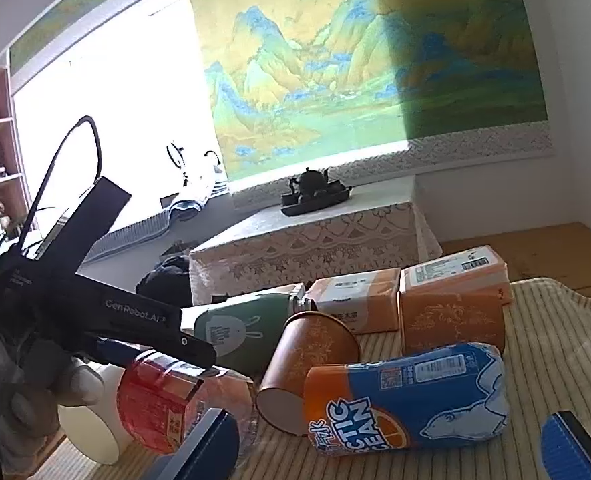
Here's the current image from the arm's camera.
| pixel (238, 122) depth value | 187 cm |
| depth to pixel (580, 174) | 142 cm |
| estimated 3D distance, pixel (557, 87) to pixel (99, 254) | 253 cm |
